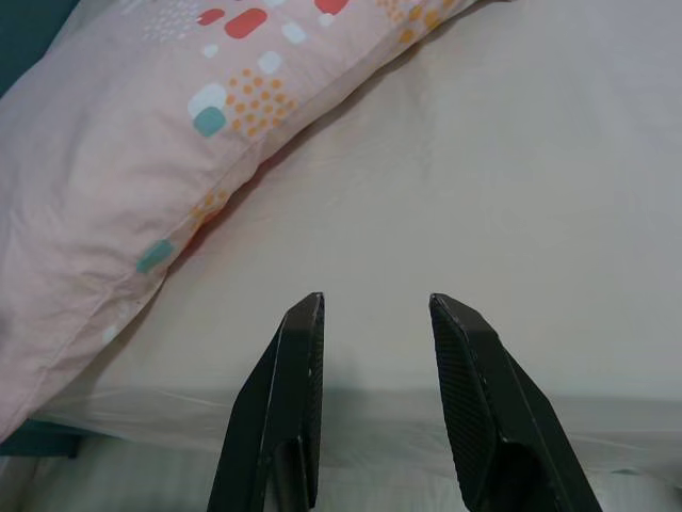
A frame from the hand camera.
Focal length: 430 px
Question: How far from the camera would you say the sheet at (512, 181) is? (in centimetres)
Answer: 36.8

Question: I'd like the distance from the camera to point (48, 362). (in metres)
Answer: 0.328

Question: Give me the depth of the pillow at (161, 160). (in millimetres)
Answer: 347

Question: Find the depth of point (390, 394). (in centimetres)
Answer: 33.7

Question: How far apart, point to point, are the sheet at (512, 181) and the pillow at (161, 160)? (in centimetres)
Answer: 29.1

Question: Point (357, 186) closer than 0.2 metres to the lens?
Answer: nope

